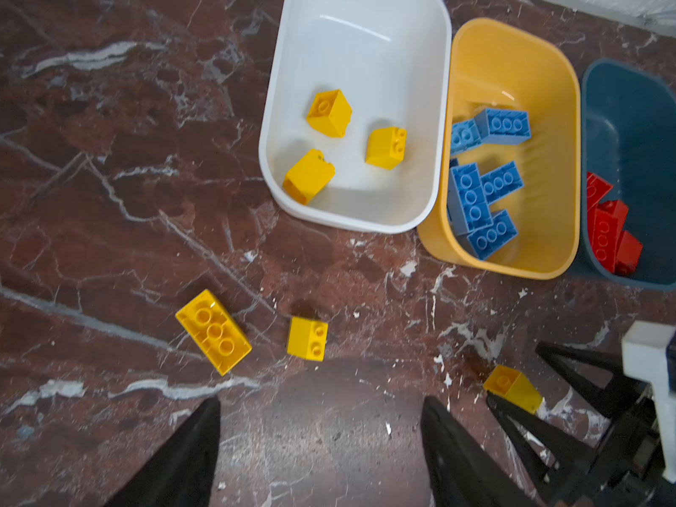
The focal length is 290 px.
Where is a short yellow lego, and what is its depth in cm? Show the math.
Location: (309, 331)
Opposite edges: (289, 336), (325, 342)
Size in pixels = √((325 − 289)² + (342 − 336)²) = 36 px
True size ≈ 3.5 cm
Distance from the camera = focal length × true size ÷ size in pixels = 290 × 3.5 ÷ 36 = 28.2 cm
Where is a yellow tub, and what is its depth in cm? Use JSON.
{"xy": [511, 71], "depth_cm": 34.1}
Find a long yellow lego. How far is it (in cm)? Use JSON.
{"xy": [505, 382], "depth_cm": 30.7}
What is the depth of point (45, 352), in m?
0.236
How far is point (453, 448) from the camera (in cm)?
7.1
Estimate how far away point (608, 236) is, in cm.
32.8
